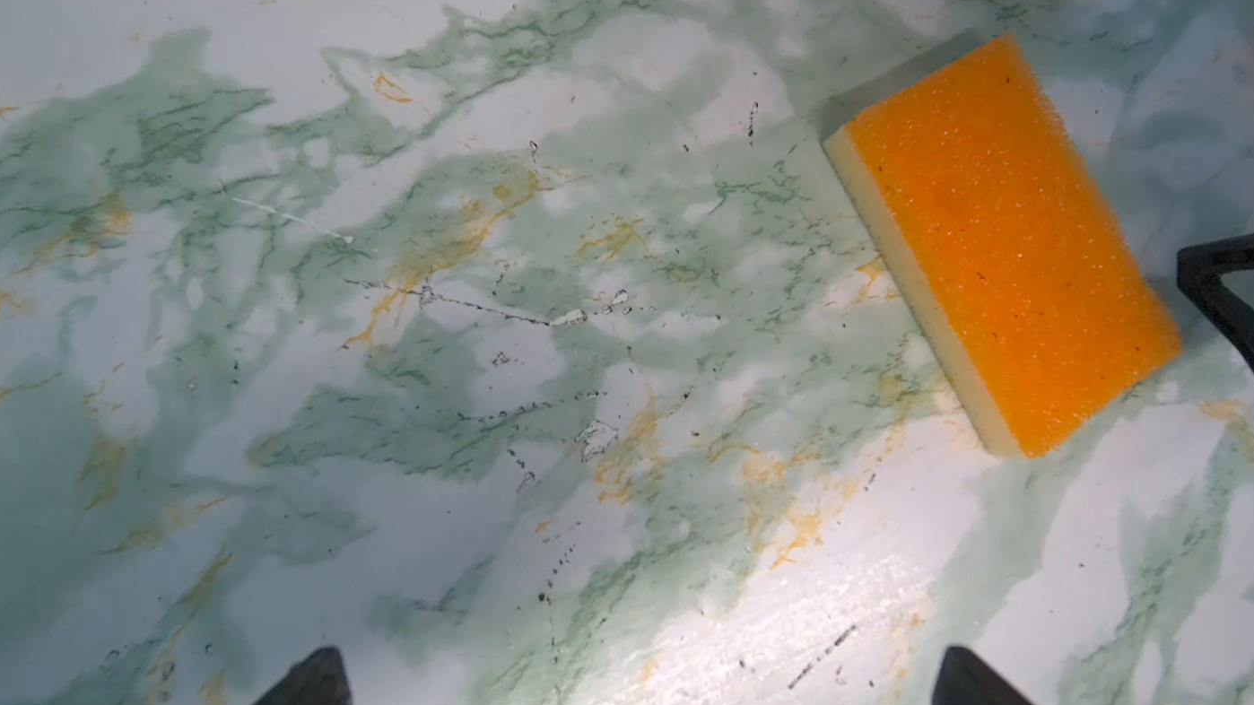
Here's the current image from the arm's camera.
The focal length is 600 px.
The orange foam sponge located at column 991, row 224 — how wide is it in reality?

7.3 centimetres

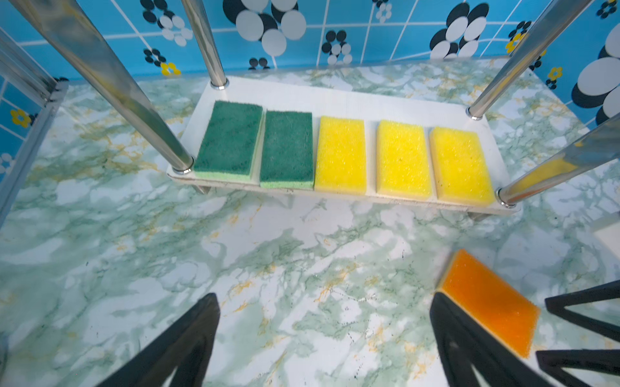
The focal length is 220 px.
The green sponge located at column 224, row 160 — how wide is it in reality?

7.4 centimetres

